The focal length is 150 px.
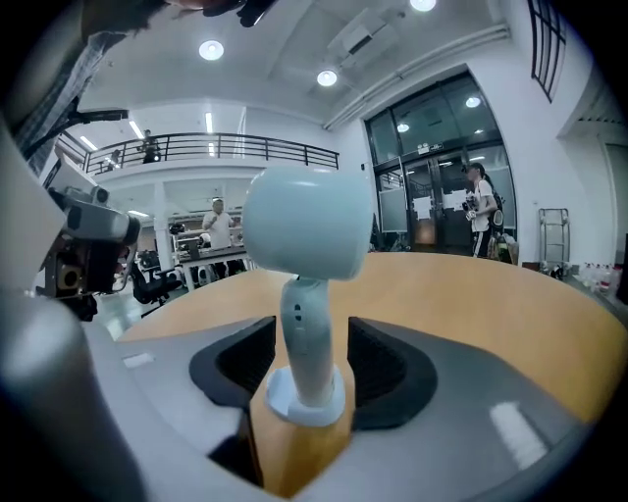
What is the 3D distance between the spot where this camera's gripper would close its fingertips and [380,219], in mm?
3507

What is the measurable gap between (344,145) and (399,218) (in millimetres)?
2219

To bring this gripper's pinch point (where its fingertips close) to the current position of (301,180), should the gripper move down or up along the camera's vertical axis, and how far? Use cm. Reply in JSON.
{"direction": "up", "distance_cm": 8.7}

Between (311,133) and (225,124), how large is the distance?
2.27 metres

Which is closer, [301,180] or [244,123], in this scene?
[301,180]

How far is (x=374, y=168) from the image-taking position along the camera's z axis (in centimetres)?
303.6

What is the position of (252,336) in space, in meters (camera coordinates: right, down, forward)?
(-0.030, 0.043, 0.064)

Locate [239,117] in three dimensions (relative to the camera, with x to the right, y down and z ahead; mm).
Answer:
(-1839, -3308, 2776)

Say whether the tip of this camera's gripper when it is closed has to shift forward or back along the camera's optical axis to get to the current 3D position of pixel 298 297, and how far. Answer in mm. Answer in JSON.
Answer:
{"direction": "back", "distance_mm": 28}

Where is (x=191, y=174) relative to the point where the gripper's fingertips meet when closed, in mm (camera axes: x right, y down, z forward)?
(-2081, -1343, 1873)

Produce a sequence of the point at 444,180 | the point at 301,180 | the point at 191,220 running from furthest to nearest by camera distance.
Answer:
the point at 191,220 → the point at 444,180 → the point at 301,180

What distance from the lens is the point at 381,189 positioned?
310.5 centimetres

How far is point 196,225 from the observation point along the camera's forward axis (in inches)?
136.31

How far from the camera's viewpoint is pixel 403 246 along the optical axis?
284.2 centimetres

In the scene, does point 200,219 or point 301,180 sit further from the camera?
point 200,219

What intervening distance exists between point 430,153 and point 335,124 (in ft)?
7.75

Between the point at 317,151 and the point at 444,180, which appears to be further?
the point at 317,151

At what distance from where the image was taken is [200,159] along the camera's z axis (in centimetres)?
196.2

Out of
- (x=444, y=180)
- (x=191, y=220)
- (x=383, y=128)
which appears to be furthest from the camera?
(x=191, y=220)

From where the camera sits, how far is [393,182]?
9.250 feet

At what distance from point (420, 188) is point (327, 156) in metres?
2.25

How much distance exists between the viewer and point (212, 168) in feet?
7.01

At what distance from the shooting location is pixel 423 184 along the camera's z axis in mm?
2321

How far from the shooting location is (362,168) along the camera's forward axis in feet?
9.89

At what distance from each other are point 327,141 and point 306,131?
1.922 ft

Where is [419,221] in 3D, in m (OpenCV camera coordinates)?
(2.067, -0.544, 2.525)

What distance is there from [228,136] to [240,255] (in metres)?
2.76
